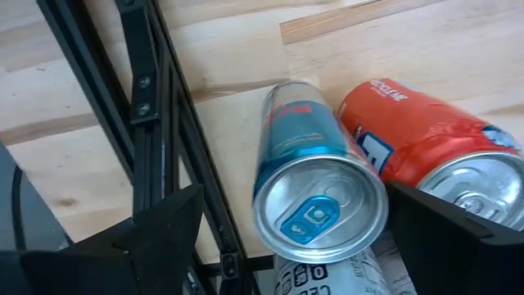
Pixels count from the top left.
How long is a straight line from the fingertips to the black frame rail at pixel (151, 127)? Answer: 10.8 centimetres
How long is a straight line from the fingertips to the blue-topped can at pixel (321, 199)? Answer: 1.4 centimetres
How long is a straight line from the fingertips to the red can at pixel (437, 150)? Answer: 7.4 centimetres
